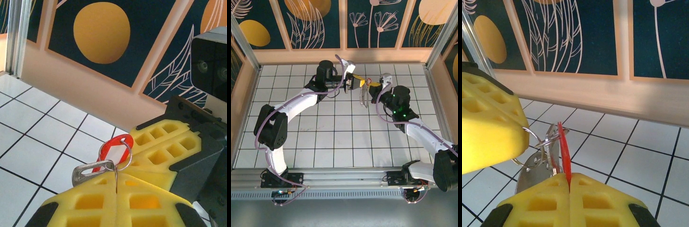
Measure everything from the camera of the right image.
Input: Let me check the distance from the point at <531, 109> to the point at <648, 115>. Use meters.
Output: 0.388 m
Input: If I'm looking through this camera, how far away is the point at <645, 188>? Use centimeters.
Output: 35.3 cm
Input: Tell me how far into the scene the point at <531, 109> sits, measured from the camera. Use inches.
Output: 26.4 in
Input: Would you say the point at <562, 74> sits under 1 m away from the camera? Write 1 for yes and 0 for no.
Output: 1
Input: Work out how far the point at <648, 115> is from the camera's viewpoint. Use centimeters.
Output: 52.9 cm
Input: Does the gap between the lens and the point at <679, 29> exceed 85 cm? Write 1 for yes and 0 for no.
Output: 0
